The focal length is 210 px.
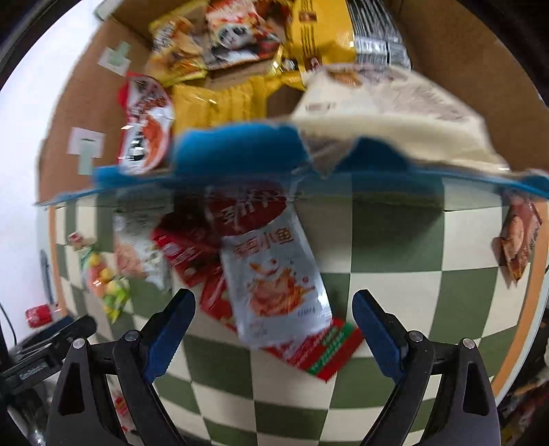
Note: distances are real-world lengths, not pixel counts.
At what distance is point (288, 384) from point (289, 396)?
0.019 m

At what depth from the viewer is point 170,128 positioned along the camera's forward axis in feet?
0.552

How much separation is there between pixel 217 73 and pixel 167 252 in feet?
0.596

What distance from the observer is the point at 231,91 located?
117 mm

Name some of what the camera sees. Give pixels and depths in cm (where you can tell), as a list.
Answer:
- beige pack [394, 113]
- red packet [322, 353]: 15.8 cm
- brown packet [519, 237]
- silver fish packet [275, 281]: 15.8 cm
- cardboard box [480, 69]

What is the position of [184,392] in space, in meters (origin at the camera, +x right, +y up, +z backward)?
(-0.121, -0.219, -0.210)

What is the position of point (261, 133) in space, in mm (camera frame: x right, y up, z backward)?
(-2, 18, -36)

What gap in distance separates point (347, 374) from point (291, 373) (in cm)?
5.4

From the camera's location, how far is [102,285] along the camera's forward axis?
0.705ft

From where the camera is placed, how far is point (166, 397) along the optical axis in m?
0.221

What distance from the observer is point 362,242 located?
0.508ft

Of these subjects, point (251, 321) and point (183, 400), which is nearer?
point (251, 321)

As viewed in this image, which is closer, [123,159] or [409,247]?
[409,247]

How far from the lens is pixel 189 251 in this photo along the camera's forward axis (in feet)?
0.525

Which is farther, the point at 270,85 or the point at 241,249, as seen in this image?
the point at 241,249

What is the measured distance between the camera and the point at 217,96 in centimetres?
11.6

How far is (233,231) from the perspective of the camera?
0.166m

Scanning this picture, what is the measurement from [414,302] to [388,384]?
0.094m
